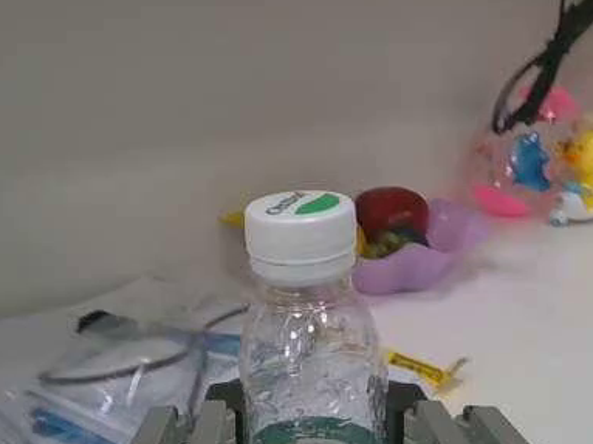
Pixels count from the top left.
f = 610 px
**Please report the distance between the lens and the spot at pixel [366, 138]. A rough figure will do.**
The camera is 72 cm from the spot at pixel [366, 138].

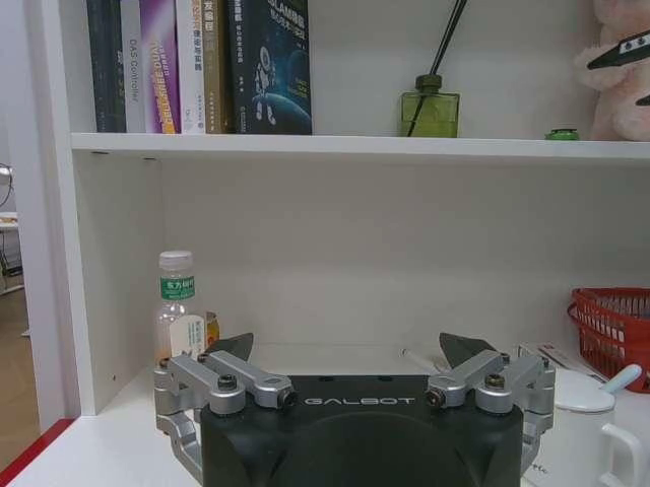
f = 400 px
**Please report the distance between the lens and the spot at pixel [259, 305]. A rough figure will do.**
The camera is 70 cm from the spot at pixel [259, 305].

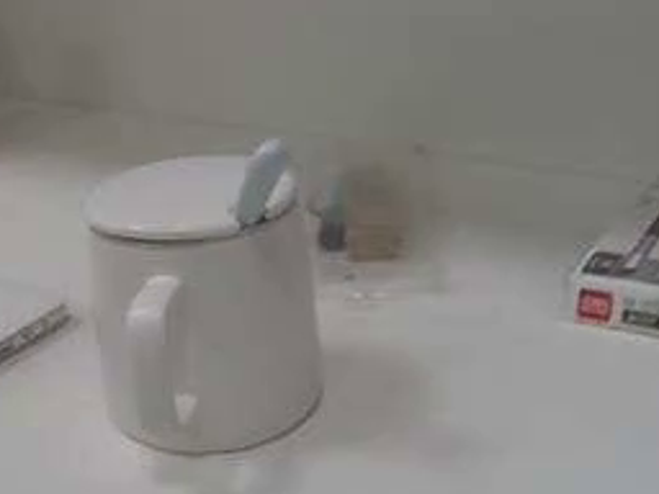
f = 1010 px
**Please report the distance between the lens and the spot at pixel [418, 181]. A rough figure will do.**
The camera is 63 cm from the spot at pixel [418, 181].

